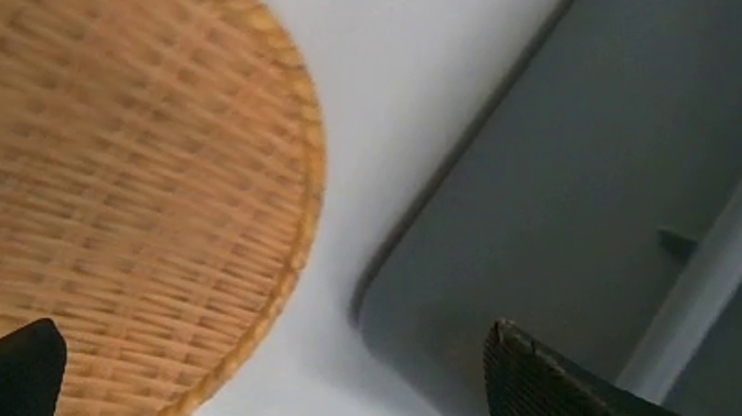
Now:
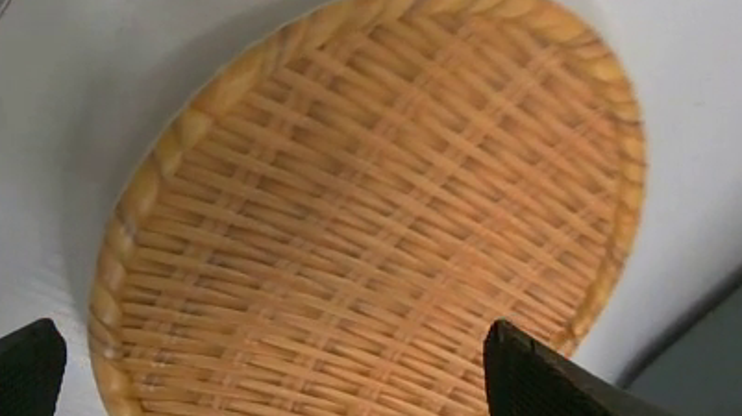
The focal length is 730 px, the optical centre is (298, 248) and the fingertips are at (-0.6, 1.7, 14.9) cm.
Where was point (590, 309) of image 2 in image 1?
[301, 244]
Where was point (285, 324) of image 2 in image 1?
[6, 291]
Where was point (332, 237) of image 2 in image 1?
[36, 199]
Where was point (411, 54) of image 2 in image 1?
[74, 13]
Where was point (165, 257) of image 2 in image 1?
out of view
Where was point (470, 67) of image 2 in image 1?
[136, 24]
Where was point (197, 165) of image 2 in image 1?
out of view
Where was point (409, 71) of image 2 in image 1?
[76, 29]
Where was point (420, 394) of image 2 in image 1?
[161, 345]
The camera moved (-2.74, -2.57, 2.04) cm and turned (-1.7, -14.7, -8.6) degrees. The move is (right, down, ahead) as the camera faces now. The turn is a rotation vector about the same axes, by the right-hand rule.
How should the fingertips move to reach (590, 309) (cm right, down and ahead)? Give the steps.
Match in image 1: (301, 244)
Lens distortion: small
Corrected for the turn = (301, 244) rotated by (1.7, 14.7, 8.6) degrees = (494, 237)
Parallax in x = 494 - 590 = -96 px
Pixels from centre = 494 - 298 = 196 px
Depth = (focal length · move right - pixels from centre · move ahead) / parallax = (730 · (-2.74) - 196 · 2.04) / (-96) = (-2000.2 - 399.84) / (-96) = -2400.04 / (-96) = 25.0 cm
Right of the camera = (x - centre x) · depth / focal length = (590 - 298) · 25.0 / 730 = 10.0 cm
Down from the camera = (y - centre y) · depth / focal length = (309 - 248) · 25.0 / 730 = 2.1 cm
From the fingertips = (right, down, depth) - fingertips = (10.0, 2.1, 25.0) - (-0.6, 1.7, 14.9) = (10.6, 0.4, 10.1) cm
Between the fingers? no
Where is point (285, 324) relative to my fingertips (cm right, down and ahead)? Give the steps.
Match in image 1: (6, 291)
Lens distortion: small
Corrected for the turn = (6, 291) rotated by (1.7, 14.7, 8.6) degrees = (205, 239)
Parallax in y = 239 - 324 = -85 px
Pixels from centre = 239 - 248 = -9 px
Depth = (focal length · move down - pixels from centre · move ahead) / parallax = (730 · (-2.57) - (-9) · 2.04) / (-85) = (-1876.1 - (-18.36)) / (-85) = -1857.74 / (-85) = 21.9 cm
Right of the camera = (x - centre x) · depth / focal length = (285 - 298) · 21.9 / 730 = -0.4 cm
Down from the camera = (y - centre y) · depth / focal length = (324 - 248) · 21.9 / 730 = 2.3 cm
From the fingertips = (right, down, depth) - fingertips = (-0.4, 2.3, 21.9) - (-0.6, 1.7, 14.9) = (0.2, 0.6, 7.0) cm
Between the fingers? no
